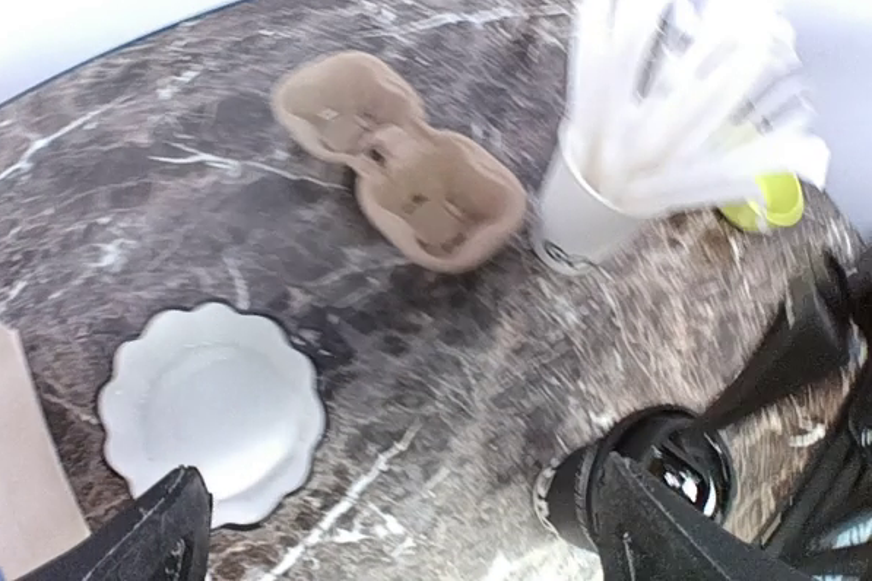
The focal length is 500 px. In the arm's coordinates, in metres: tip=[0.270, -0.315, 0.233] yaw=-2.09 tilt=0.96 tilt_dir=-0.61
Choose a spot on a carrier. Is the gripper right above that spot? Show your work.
Carrier: at (405, 165)
Going straight down, the gripper lands at: (359, 499)
Gap right in the image ≈ 0.027 m
Gap up in the image ≈ 0.224 m
Image right, in the arm's axes = (cos(yaw), sin(yaw)) = (cos(-2.09), sin(-2.09)) = (-0.496, -0.868)
Image up, in the arm's axes = (-sin(yaw), cos(yaw)) = (0.868, -0.496)
Move = gap right × image right + gap up × image up = 0.027 × (-0.496, -0.868) + 0.224 × (0.868, -0.496) = (0.181, -0.135) m
Goal = tip + move = (0.270, -0.315) + (0.181, -0.135) = (0.451, -0.450) m
Length of the move = √(0.181² + (-0.135)²) = 0.226 m
Lined up (within 0.02 m)? 0.226 ≥ 0.02, so no
